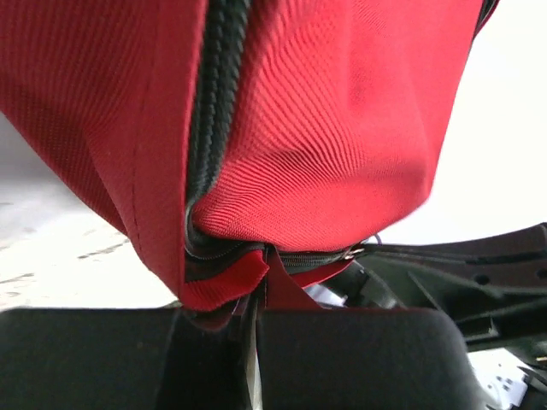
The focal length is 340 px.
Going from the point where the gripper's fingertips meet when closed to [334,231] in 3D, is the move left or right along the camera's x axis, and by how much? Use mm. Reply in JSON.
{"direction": "right", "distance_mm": 35}

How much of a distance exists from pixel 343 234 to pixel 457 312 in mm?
125

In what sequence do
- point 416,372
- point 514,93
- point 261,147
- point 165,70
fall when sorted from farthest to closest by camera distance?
point 514,93, point 261,147, point 165,70, point 416,372

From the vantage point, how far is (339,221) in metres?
0.163

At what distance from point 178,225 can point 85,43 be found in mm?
48

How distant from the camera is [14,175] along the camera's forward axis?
12.0 centimetres

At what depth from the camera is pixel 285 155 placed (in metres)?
0.102

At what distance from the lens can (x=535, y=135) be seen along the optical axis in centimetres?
63.4

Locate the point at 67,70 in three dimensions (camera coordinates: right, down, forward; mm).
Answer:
(-52, -34, 82)

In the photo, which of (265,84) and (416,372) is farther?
(265,84)

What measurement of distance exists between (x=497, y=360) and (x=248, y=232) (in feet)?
1.708

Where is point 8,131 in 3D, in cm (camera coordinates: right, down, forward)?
(-9.0, -2.6, 11.2)

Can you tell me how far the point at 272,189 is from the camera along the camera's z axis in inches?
4.35

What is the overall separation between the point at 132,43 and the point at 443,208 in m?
0.774

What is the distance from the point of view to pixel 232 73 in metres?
0.073

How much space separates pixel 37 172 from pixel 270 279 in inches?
3.92

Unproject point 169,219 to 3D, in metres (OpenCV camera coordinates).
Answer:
(-0.027, 0.003, 0.085)

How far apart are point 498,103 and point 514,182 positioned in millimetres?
159

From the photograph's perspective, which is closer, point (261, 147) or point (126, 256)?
point (261, 147)

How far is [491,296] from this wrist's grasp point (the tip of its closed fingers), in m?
0.165

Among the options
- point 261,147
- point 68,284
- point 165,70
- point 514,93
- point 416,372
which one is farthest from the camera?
point 514,93

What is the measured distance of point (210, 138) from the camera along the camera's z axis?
0.078 metres

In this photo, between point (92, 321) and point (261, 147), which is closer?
point (92, 321)

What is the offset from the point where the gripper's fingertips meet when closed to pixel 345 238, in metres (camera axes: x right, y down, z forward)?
(0.044, -0.003, 0.031)

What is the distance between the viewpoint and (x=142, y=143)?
3.24 inches

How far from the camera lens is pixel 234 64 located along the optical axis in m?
0.072

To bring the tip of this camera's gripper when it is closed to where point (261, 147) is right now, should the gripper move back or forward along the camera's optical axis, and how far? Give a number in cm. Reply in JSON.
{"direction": "back", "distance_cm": 5.6}
